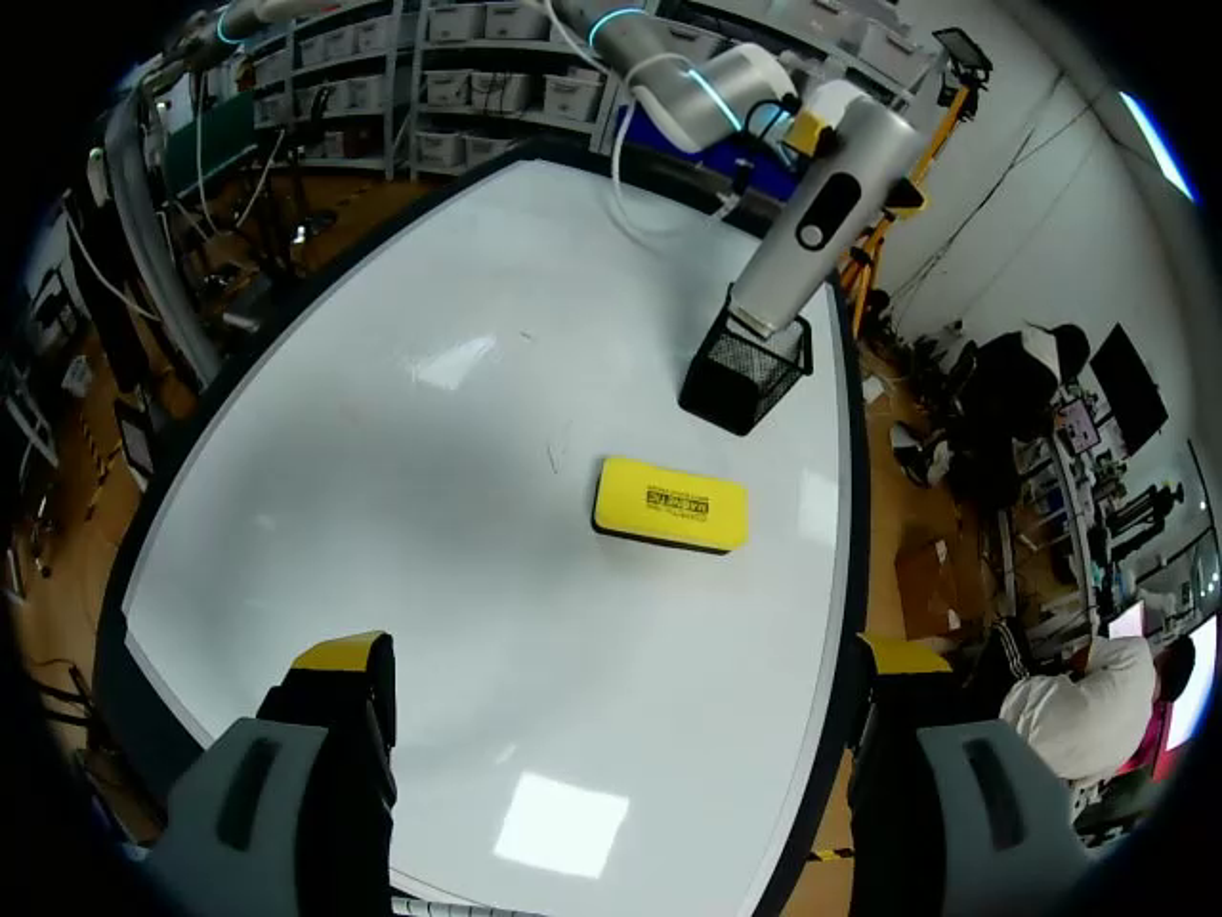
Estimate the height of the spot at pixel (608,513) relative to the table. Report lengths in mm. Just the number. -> 15
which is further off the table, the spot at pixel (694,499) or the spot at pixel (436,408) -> spot at pixel (694,499)
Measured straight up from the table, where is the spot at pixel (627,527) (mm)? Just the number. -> 17
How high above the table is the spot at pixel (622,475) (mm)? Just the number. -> 19
